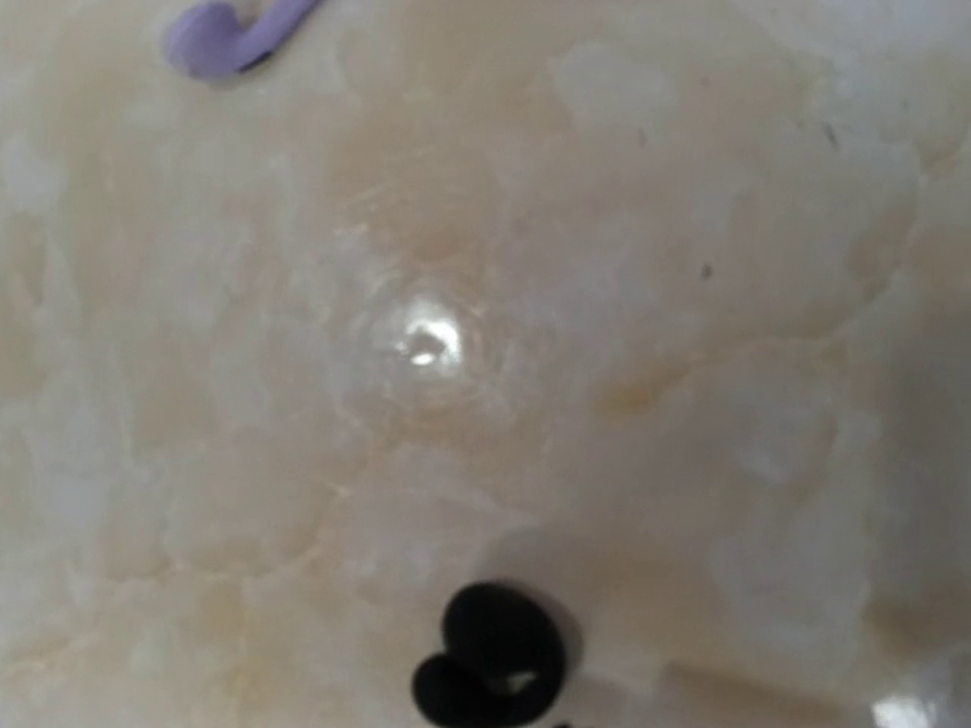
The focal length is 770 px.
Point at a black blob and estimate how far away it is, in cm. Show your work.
Pixel: (501, 671)
Edges: (445, 643), (555, 697)
Size in pixels = sqrt((555 - 445)^2 + (697 - 643)^2) = 123 px
Physical size ≈ 2.0 cm
Depth = focal length * physical size / size in pixels = 770 * 2.0 / 123 = 12.5 cm
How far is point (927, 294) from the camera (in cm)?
10.9
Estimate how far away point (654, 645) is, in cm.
11.8
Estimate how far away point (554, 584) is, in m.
0.123
